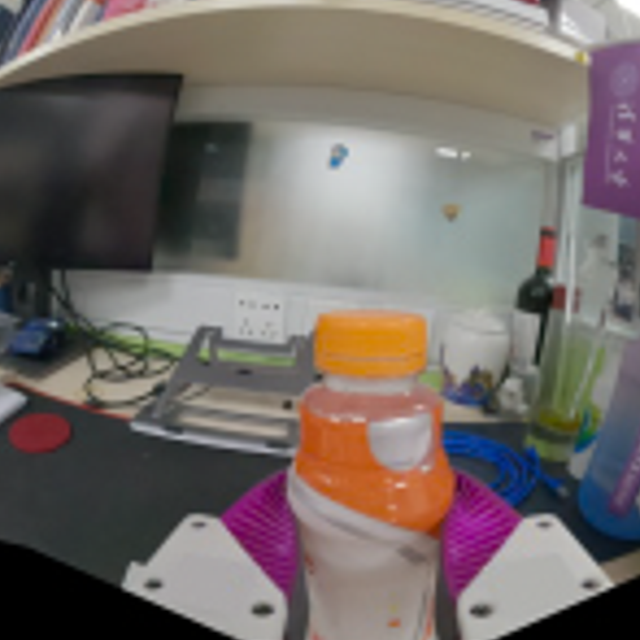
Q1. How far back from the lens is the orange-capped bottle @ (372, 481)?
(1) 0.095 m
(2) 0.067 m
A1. 1

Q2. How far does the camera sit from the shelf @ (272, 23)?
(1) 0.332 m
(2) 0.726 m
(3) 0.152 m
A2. 1

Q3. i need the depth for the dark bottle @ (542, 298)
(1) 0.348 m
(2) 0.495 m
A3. 2

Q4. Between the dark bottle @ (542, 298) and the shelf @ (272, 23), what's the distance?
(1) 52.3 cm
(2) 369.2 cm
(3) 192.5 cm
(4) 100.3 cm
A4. 1

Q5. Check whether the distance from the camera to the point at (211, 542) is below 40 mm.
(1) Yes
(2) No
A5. 2

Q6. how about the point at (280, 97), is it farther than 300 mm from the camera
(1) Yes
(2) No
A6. 1

